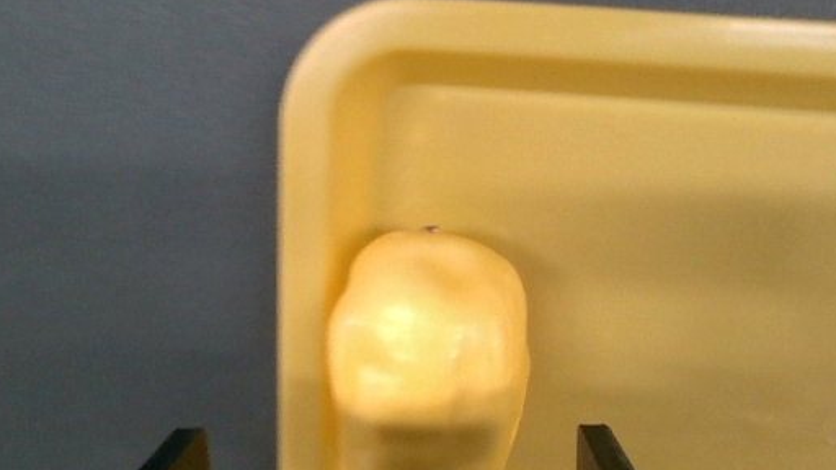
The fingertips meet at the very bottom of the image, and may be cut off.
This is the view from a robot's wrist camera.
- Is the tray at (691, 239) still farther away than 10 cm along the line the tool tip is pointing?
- No
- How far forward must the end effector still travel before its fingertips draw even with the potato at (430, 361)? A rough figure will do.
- 0.02 m
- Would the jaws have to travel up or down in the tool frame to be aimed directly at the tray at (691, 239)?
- Up
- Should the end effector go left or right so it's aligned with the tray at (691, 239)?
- Right
